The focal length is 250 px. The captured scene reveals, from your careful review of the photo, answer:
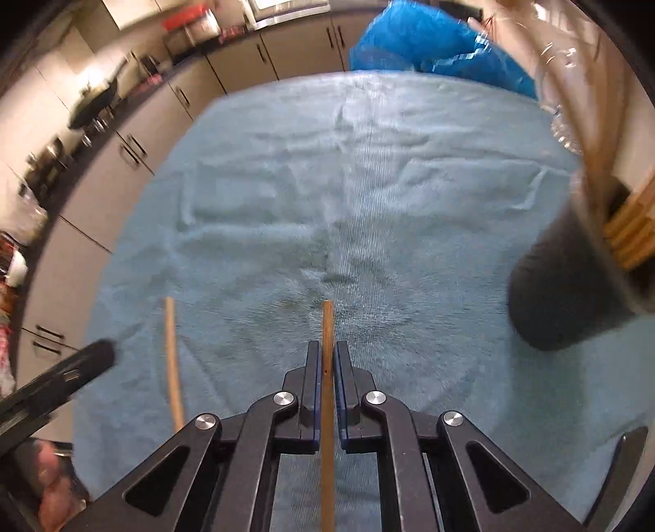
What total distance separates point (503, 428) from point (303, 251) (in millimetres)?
188

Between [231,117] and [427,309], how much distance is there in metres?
0.388

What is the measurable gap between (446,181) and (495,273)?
0.090 m

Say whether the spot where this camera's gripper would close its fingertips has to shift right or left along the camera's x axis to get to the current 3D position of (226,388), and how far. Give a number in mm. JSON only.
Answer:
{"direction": "left", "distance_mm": 69}

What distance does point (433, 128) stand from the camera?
21.3 centimetres

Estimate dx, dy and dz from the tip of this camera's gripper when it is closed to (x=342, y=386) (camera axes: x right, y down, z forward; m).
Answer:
(0.006, -0.001, -0.048)

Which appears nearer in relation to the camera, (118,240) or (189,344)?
(189,344)

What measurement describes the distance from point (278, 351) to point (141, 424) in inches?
6.16

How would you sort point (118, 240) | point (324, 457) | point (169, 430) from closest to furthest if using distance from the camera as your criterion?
point (324, 457) → point (169, 430) → point (118, 240)

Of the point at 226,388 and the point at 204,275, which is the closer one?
the point at 226,388

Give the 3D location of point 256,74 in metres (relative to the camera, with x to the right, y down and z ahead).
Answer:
(-0.368, -1.167, 1.002)

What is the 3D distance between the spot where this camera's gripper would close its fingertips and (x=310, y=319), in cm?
3.7

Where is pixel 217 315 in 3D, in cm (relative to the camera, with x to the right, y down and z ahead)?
(-8.0, 2.4, 17.9)

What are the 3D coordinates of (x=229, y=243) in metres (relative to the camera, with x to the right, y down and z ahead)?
(-0.081, -0.035, 0.204)

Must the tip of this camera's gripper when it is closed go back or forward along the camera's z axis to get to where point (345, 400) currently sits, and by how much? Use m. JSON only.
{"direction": "back", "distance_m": 0.055}

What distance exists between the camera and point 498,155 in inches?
7.25

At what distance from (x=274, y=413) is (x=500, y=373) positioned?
13.9 centimetres

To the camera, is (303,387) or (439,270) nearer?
(303,387)

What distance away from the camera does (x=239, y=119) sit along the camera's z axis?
0.304 metres

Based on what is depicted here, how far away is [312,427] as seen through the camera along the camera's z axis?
6.6 centimetres

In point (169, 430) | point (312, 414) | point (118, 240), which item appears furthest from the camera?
point (118, 240)

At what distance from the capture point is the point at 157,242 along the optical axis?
232mm

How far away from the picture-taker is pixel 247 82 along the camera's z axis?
1.050 meters

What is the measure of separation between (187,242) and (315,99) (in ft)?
0.843

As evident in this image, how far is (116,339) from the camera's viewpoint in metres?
0.195

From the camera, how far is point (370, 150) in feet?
0.703

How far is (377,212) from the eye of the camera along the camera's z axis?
7.27 inches
